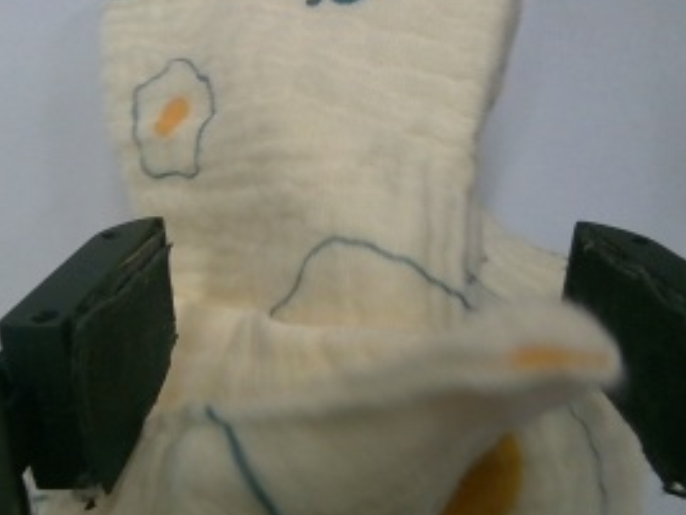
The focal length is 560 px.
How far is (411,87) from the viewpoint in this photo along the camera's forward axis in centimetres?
16.6

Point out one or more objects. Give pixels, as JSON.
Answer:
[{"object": "cloth", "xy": [327, 154]}]

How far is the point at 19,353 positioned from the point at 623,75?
0.662 ft

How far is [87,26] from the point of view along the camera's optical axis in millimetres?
182

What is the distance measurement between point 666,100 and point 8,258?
8.45 inches

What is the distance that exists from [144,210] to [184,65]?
50mm

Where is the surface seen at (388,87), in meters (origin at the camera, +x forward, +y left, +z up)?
(0.166, -0.014, 0.050)

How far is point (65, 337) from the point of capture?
6.8 centimetres

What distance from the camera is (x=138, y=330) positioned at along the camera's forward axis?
9.0 centimetres

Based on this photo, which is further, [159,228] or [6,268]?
[6,268]

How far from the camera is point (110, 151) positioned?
166 mm

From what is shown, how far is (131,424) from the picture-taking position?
0.09m

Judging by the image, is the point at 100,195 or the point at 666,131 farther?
the point at 666,131

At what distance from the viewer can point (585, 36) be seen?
0.20 metres

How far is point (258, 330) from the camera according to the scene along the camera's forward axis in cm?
12.9

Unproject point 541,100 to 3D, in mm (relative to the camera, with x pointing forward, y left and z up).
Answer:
(187, -66, 52)

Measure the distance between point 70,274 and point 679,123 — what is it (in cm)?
19.4

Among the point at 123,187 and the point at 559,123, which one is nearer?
the point at 123,187
